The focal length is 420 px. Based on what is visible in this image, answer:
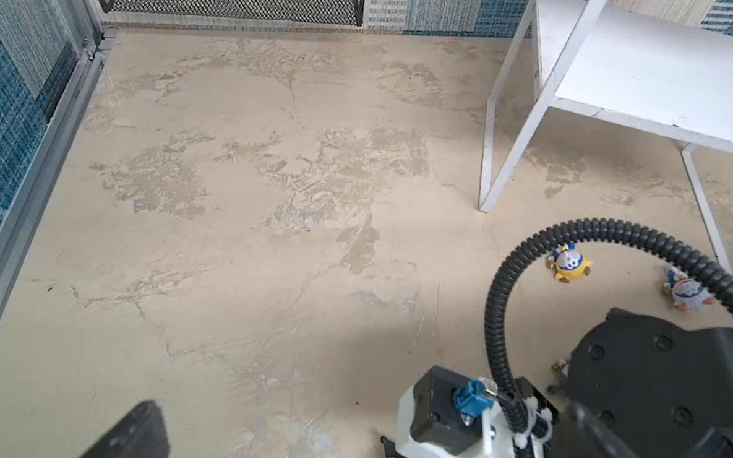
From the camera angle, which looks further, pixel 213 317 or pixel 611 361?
pixel 213 317

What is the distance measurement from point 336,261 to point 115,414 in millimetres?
216

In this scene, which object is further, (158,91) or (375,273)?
(158,91)

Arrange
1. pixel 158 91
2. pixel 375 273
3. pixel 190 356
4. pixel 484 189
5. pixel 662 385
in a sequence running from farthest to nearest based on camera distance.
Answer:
1. pixel 158 91
2. pixel 484 189
3. pixel 375 273
4. pixel 190 356
5. pixel 662 385

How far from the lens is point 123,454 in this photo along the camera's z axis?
78mm

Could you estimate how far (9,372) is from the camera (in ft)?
1.14

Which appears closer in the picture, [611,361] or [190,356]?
[611,361]

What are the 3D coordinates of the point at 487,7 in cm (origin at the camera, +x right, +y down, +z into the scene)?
(21.4, -36.5, 70.0)

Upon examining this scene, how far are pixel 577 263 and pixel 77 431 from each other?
461mm

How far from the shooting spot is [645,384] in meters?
0.17

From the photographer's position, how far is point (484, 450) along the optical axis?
215 mm

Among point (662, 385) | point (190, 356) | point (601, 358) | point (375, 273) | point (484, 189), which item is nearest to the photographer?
point (662, 385)

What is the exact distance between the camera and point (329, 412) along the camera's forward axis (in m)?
0.36

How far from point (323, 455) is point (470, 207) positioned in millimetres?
289

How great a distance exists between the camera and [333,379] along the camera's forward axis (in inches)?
14.58

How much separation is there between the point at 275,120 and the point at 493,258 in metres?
0.32

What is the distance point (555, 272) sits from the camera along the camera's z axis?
17.90 inches

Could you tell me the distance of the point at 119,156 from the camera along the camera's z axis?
0.48 meters

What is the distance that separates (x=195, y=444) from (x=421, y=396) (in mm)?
204

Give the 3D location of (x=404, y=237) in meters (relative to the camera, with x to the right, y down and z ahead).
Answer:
(0.041, 0.007, 0.457)

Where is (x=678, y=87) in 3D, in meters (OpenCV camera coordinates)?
(0.299, -0.127, 0.385)

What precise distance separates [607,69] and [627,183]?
0.21m

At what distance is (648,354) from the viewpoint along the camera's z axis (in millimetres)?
177
